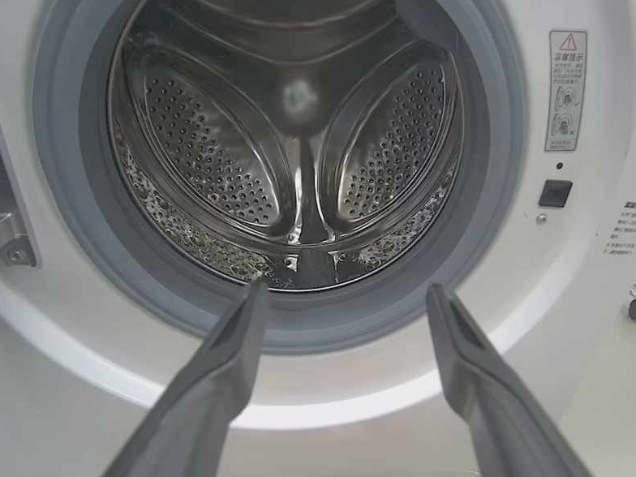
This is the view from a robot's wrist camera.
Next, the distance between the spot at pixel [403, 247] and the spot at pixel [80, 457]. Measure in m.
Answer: 0.368
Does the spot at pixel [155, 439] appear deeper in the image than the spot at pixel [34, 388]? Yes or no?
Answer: No
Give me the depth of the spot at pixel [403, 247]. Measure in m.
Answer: 0.381
